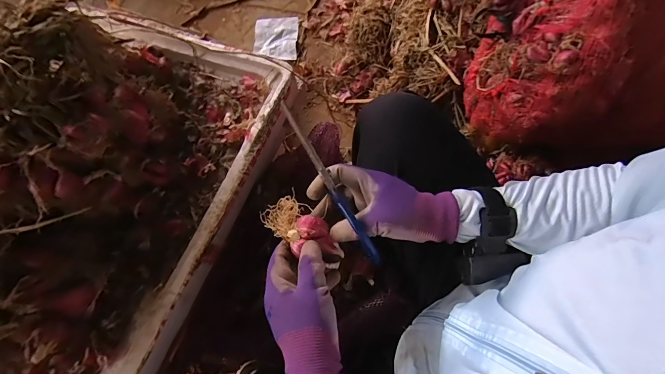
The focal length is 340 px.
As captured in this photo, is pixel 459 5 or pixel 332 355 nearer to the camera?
pixel 332 355

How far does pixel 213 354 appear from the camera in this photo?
0.435 metres

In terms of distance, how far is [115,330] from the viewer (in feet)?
1.317

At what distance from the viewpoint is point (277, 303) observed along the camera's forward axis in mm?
312

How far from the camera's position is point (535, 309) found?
224 millimetres

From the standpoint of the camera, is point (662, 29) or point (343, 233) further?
point (662, 29)

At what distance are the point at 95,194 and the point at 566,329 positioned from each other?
45.8 centimetres

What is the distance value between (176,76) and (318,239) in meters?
0.370

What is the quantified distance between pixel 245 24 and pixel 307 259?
3.009 feet

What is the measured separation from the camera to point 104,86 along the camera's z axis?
386 mm

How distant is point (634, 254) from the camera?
0.201 metres

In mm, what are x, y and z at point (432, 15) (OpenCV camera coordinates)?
(241, -417, 819)

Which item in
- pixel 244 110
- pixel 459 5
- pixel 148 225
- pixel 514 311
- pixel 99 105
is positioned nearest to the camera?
pixel 514 311

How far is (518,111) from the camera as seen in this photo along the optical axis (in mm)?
596

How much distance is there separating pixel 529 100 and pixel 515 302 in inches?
18.28

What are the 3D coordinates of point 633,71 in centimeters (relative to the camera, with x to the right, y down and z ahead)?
(48.7, -18.7, 54.9)

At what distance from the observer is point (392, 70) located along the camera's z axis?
0.852m

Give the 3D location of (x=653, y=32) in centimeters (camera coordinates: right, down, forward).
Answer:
(50.5, -24.3, 53.3)

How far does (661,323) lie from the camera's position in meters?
0.169

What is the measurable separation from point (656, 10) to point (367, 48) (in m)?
0.558

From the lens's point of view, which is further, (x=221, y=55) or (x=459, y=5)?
(x=459, y=5)

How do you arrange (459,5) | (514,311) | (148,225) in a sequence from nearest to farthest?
1. (514,311)
2. (148,225)
3. (459,5)

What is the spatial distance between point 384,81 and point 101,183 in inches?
26.43
